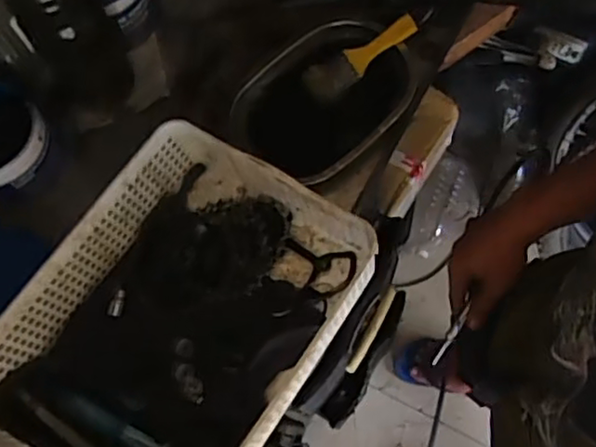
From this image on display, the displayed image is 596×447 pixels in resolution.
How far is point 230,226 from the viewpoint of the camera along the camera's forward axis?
0.655 meters

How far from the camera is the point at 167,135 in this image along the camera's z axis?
642 mm

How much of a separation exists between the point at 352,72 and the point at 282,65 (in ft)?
0.258

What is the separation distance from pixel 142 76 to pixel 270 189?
241 mm

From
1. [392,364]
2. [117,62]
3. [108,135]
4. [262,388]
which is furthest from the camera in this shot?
[392,364]

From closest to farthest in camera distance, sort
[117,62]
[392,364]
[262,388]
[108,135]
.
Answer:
[262,388]
[117,62]
[108,135]
[392,364]

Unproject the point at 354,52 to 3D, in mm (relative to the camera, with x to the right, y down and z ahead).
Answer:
(63, -188, 704)

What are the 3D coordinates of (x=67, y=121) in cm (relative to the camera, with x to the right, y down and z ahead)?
(-24.5, -11.1, 73.0)

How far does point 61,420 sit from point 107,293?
0.396ft

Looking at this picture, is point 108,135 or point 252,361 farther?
point 108,135

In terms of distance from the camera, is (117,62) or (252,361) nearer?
(252,361)

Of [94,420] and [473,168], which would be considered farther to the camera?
[473,168]

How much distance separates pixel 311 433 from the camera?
1400mm

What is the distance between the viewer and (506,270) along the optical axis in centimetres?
66.4

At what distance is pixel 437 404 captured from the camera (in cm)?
137.7

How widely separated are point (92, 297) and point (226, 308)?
138 millimetres

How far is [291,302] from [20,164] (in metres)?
0.295

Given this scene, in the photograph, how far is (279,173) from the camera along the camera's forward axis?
59.2cm

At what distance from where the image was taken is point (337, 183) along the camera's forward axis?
0.680 m

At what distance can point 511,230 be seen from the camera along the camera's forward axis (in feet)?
2.084

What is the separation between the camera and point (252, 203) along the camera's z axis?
0.667 m

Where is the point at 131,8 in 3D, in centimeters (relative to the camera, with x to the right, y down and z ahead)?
(-17.8, -23.4, 72.5)

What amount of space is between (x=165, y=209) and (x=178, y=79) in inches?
6.10
